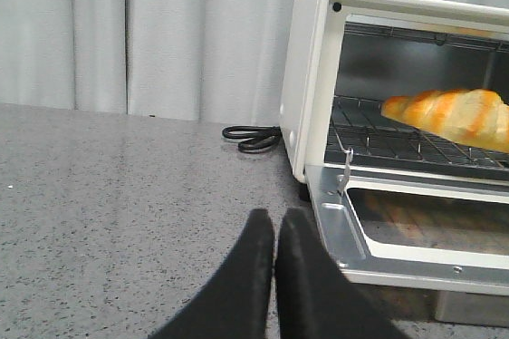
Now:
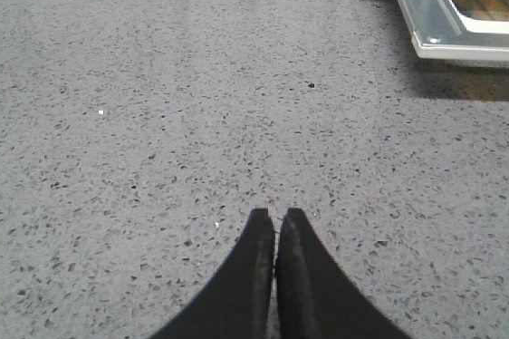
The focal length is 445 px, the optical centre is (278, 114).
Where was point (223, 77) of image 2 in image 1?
[152, 288]
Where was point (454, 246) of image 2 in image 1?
out of view
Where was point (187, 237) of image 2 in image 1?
out of view
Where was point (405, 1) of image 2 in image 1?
[320, 220]
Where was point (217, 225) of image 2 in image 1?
out of view
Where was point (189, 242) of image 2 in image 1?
out of view
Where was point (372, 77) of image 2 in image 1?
hidden
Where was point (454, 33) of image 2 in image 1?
[359, 257]
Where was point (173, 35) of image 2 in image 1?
[108, 237]
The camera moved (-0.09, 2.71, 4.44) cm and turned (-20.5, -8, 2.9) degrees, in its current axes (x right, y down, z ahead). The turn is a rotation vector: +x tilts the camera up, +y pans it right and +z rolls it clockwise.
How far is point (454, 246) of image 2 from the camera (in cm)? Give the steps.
Match in image 1: out of view, so can't triangulate
Depth by eye: about 17.0 cm
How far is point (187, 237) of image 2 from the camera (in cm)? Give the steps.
Match in image 1: out of view, so can't triangulate
Depth by eye: about 17.1 cm
